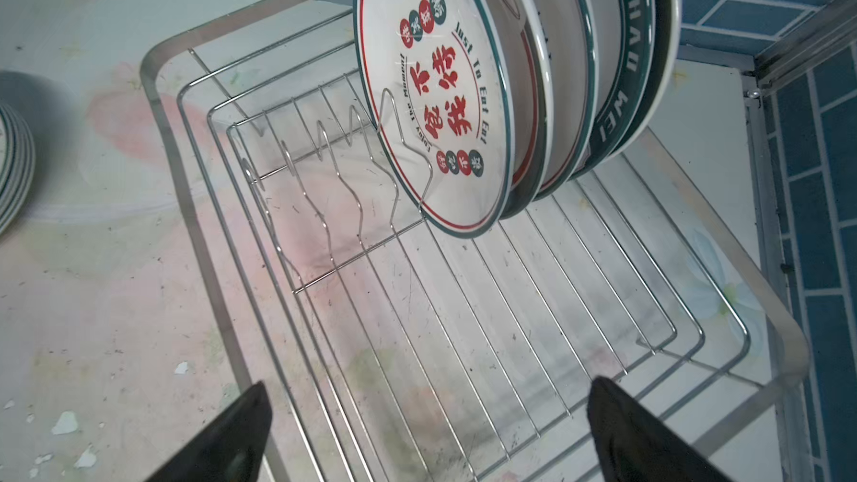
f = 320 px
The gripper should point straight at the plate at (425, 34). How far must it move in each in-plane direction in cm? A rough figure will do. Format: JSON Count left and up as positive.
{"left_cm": 0, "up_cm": 9}
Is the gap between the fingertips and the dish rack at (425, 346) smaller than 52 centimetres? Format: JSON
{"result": true}
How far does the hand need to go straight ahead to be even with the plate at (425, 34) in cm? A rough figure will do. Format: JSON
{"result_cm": 18}
